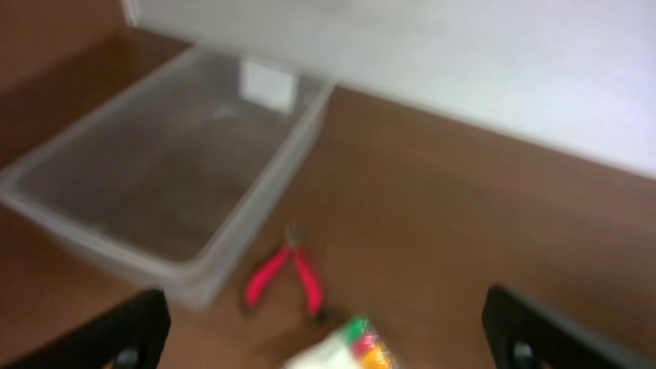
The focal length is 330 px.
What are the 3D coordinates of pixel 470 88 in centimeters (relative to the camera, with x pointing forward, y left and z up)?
(56.3, -24.0, 16.5)

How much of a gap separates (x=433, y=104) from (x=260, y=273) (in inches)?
17.37

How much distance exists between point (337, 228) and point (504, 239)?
204 millimetres

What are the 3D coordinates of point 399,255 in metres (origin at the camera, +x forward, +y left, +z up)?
(0.370, -0.078, -0.078)

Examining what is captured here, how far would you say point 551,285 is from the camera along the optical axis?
370mm

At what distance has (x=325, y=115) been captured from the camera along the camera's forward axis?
0.503 meters

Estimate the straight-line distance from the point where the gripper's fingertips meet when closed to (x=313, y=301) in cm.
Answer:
24.6

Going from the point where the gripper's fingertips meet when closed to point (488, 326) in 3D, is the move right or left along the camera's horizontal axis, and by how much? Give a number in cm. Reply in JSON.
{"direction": "right", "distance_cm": 4.6}

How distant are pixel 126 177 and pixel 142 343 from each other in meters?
0.370

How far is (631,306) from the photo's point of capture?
0.364 meters

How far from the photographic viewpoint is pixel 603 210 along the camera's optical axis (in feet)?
1.470

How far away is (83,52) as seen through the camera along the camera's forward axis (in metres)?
0.533

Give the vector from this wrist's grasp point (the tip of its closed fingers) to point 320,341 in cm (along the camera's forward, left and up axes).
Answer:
(21.1, 0.7, -11.0)

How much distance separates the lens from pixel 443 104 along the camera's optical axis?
59.9 centimetres

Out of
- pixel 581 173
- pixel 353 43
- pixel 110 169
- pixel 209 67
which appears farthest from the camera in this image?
pixel 353 43

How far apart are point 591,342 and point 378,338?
0.913 ft

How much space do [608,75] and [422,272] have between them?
41.5 centimetres

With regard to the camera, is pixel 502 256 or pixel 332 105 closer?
pixel 502 256

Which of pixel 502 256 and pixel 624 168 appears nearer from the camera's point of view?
pixel 502 256

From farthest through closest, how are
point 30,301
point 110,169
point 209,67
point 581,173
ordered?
point 581,173, point 209,67, point 110,169, point 30,301

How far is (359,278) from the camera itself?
349mm

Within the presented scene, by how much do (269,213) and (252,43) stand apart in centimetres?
40.6

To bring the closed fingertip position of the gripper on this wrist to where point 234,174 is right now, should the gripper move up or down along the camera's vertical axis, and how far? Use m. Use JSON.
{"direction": "up", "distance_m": 0.047}

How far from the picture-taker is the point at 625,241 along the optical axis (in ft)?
1.377

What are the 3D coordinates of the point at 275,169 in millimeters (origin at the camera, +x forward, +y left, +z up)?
(312, 51, 15)

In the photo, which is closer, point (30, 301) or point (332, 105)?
point (30, 301)

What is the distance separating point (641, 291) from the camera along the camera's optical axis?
37.7cm
